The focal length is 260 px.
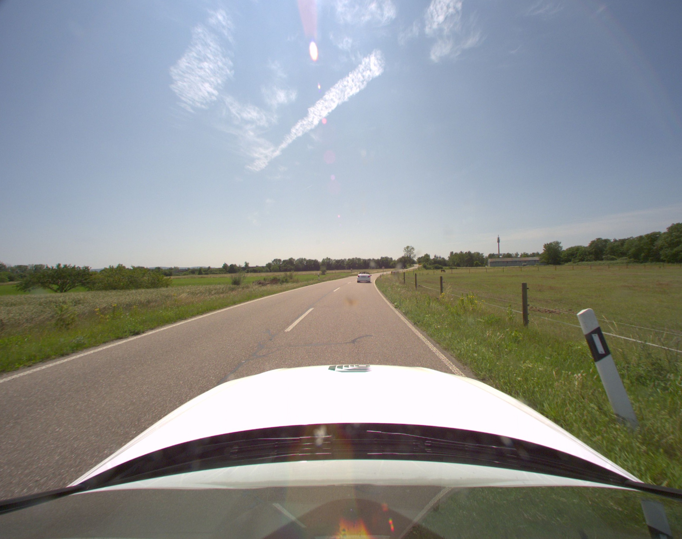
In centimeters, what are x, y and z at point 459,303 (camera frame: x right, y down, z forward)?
(424, 128, 949)

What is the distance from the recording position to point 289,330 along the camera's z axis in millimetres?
6544

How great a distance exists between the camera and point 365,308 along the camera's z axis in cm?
995

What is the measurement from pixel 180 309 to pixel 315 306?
16.1ft

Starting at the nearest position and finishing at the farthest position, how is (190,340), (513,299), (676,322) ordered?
(190,340) → (676,322) → (513,299)

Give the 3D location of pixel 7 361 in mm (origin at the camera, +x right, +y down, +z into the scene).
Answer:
(-5381, 1464, 4056)

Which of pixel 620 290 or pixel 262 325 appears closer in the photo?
pixel 262 325

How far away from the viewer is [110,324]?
6.52m

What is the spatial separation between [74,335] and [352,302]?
8.93 meters

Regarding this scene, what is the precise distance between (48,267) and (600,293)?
57.1 metres

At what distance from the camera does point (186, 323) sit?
736cm

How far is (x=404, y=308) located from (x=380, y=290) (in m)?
10.5

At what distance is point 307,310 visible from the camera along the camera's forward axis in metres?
9.58

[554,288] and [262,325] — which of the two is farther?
[554,288]

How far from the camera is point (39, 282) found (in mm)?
29795

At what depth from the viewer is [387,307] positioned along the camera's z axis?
10.3 meters

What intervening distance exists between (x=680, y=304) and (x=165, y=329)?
2511cm

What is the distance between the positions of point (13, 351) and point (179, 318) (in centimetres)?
336

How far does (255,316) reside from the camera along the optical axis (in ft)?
27.5

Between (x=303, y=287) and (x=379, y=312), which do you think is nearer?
(x=379, y=312)

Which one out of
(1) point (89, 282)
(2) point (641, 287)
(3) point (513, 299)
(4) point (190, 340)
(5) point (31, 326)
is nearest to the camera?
(4) point (190, 340)

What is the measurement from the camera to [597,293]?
20158 millimetres

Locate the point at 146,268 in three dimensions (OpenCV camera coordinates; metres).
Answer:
(-26.83, 0.11, 34.45)
